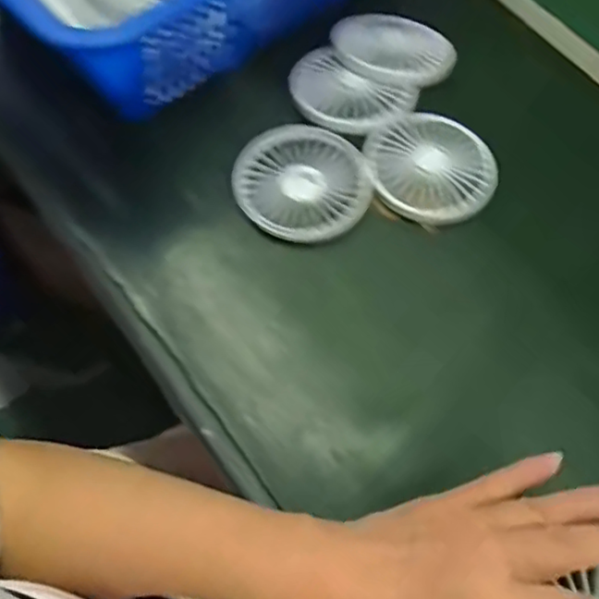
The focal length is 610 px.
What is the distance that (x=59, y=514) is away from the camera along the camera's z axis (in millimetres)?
298

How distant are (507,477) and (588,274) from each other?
0.16 meters

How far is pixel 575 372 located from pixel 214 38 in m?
0.33

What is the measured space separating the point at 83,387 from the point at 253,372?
0.83 meters

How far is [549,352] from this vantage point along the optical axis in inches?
15.67

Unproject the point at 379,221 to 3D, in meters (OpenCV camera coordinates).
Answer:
(0.055, -0.053, 0.420)

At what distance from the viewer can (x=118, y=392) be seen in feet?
3.67

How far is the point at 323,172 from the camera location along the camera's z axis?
1.410 ft

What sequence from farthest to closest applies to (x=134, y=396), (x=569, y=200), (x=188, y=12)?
(x=134, y=396) > (x=569, y=200) > (x=188, y=12)

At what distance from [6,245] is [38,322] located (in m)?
0.16

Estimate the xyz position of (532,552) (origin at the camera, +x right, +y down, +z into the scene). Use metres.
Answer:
(0.105, 0.113, 0.275)

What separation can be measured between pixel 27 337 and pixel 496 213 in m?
0.94

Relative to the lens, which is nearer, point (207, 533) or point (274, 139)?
point (207, 533)

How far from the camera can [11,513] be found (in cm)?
30.0

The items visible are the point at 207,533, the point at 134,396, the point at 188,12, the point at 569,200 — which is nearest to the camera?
the point at 207,533

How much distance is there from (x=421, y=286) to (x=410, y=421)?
0.296ft

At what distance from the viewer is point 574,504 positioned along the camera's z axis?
0.960 ft

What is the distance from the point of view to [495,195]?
1.391 feet

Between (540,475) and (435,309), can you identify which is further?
(435,309)

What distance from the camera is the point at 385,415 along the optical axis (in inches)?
14.62

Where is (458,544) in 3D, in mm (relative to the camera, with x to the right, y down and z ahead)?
(70, 109, 273)

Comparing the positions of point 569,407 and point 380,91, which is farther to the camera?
point 380,91

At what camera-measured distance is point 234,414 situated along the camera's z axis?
0.37 metres
